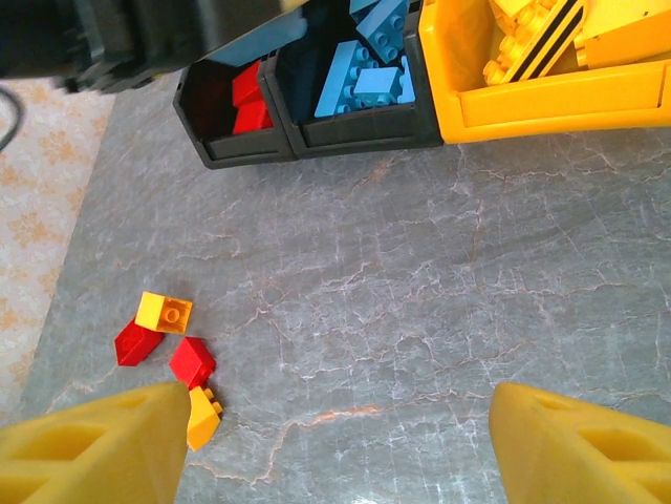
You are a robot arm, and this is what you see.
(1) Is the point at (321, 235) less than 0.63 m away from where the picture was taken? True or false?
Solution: true
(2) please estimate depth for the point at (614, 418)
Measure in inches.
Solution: 2.8 in
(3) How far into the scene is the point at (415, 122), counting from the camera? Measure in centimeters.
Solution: 24.9 cm
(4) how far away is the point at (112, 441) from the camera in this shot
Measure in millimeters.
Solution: 64 mm
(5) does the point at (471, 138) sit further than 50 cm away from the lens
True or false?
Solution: false
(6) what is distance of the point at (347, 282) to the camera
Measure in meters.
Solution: 0.298 m
